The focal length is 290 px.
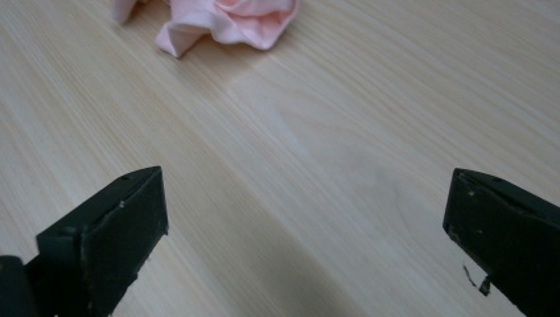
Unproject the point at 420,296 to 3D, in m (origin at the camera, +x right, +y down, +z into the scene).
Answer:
(0.075, 0.074, 0.152)

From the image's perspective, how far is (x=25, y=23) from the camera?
0.227 m

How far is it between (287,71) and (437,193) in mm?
131

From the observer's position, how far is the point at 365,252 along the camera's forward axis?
6.32 inches

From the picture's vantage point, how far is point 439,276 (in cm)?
15.6

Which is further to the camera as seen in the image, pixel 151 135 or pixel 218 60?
pixel 218 60

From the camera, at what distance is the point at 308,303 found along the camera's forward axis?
14.9cm

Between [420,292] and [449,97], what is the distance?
13.9 cm

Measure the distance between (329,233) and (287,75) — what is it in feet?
0.381

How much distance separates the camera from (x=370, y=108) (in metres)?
0.202

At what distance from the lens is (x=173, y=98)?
200 mm

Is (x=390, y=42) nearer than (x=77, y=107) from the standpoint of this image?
No

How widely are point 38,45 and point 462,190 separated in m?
0.288

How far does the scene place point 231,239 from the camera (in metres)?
0.161

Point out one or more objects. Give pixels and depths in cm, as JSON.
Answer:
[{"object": "cloth", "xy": [225, 21], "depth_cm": 21.5}]

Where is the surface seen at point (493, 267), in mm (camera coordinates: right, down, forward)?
(53, 27, 70)

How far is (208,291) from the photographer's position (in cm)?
14.9
